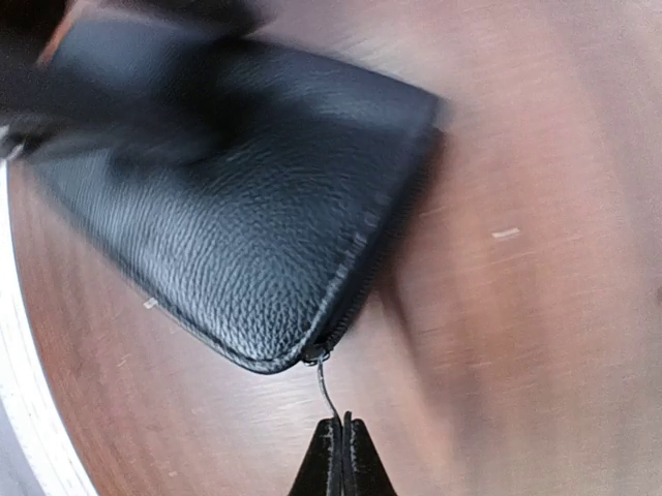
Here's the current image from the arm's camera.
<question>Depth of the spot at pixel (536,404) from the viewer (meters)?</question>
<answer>0.116 meters</answer>
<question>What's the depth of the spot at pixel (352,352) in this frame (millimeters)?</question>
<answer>132 millimeters</answer>
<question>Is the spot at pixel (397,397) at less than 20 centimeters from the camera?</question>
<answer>yes</answer>
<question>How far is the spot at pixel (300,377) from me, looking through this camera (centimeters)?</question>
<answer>13.8 centimeters</answer>
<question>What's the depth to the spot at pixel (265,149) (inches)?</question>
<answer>4.3 inches</answer>
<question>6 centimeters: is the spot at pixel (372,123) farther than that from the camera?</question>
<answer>yes</answer>
